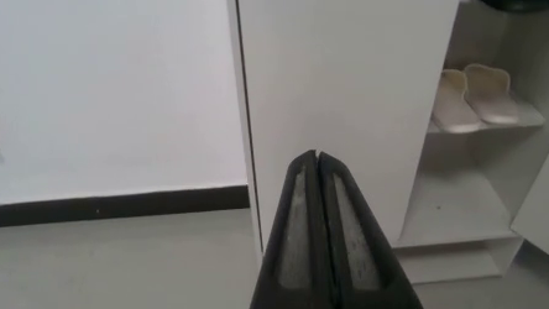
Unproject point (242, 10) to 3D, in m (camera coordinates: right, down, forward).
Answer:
(-0.030, -0.135, 0.396)

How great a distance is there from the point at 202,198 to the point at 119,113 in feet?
0.816

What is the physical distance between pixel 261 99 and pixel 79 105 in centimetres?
44.1

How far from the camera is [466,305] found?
2.367ft

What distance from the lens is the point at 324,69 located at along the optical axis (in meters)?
0.444

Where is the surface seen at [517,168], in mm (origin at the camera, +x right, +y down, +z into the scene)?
(416, 24, 686)

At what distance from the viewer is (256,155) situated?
50.6 cm

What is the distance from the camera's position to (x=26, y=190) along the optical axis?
0.854 meters

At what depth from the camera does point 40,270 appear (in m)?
0.816

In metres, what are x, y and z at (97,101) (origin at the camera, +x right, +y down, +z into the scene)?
(-0.316, -0.093, 0.743)

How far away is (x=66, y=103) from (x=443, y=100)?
2.103 ft

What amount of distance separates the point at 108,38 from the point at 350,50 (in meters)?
0.431

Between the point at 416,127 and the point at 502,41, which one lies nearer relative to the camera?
the point at 416,127

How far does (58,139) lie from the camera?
30.90 inches

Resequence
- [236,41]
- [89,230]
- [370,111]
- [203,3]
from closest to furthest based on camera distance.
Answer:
[236,41]
[370,111]
[203,3]
[89,230]

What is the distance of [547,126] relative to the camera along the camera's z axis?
1.997 feet

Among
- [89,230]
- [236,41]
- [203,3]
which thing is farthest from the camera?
[89,230]

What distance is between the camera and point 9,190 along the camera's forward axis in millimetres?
852

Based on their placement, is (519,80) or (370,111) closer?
(370,111)

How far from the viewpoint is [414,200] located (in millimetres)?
750

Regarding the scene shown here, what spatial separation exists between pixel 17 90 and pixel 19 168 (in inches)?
7.22

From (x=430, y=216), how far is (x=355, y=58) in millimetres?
405

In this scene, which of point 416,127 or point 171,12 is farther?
point 171,12
